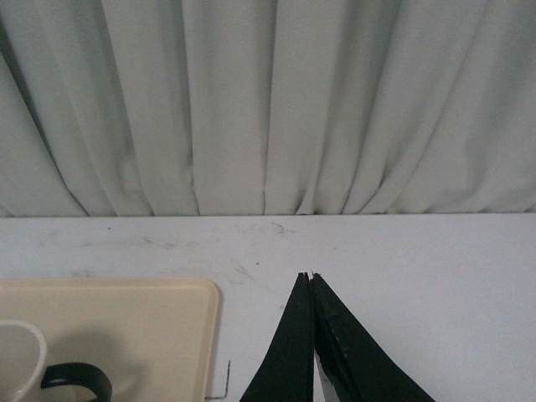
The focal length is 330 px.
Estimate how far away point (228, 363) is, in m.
0.328
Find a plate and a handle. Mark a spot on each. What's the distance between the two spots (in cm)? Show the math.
Plate: pixel (151, 335), depth ≈ 35.3 cm
Handle: pixel (76, 378), depth ≈ 23.8 cm
Difference in the image plane ≈ 1.9 cm
Depth difference = 35.3 − 23.8 = 11.5 cm
Straight-line distance = √(difference in the image plane² + depth difference²) = √(1.9² + 11.5²) = 11.7 cm
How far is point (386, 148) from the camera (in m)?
0.439
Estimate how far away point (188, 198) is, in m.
0.503
